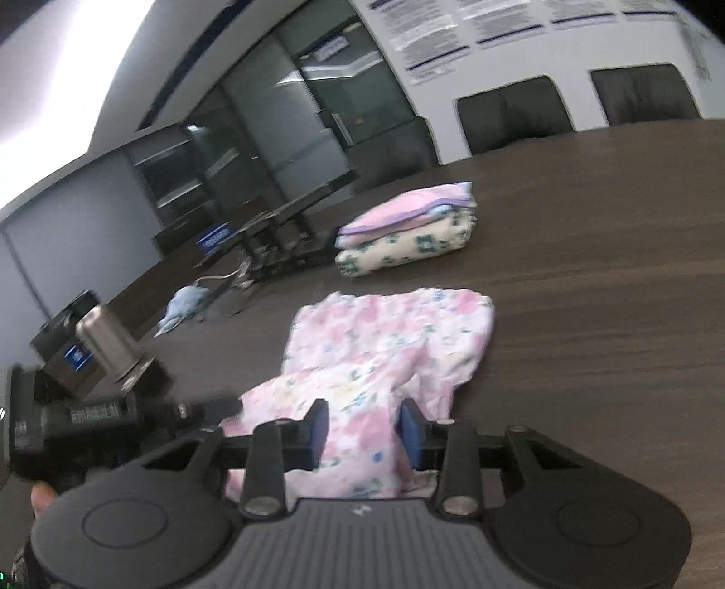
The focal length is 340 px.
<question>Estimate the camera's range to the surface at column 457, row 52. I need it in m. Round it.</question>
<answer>approx. 2.08 m</answer>
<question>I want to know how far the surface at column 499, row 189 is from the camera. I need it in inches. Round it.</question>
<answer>approx. 21 in</answer>
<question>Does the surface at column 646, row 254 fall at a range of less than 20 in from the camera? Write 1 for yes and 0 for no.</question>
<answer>1</answer>
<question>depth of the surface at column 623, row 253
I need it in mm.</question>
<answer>approx. 244 mm</answer>
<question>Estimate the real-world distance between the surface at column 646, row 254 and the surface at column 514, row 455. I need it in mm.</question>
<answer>approx. 286 mm</answer>
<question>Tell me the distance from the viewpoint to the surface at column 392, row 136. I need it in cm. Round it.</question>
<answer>approx. 145 cm</answer>
